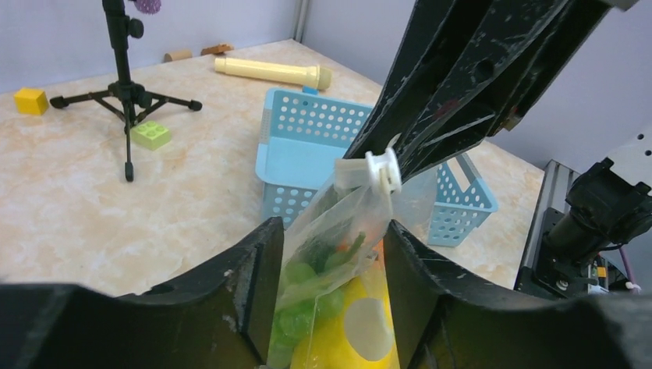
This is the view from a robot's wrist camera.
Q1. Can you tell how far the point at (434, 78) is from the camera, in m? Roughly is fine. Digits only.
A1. 0.16

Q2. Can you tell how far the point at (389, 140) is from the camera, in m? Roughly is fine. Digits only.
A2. 0.17

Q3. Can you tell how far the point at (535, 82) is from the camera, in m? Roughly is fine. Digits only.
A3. 0.16

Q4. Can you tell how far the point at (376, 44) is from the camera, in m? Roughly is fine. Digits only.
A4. 0.85

